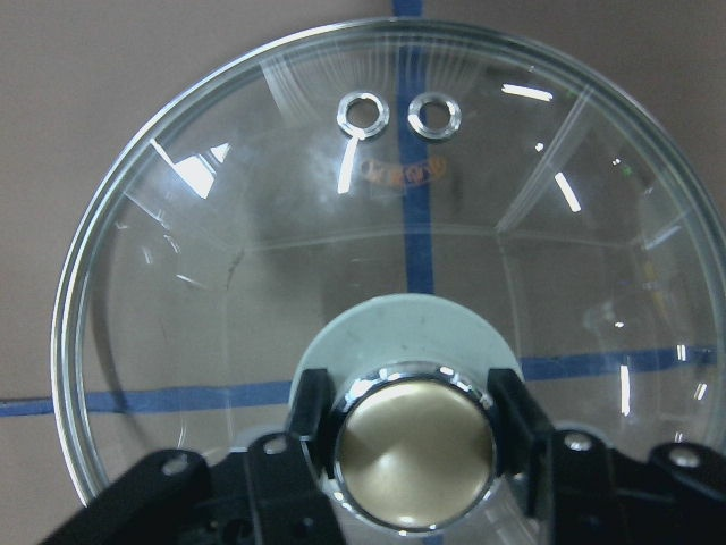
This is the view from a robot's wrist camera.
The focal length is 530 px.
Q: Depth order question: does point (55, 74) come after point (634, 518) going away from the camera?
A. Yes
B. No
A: A
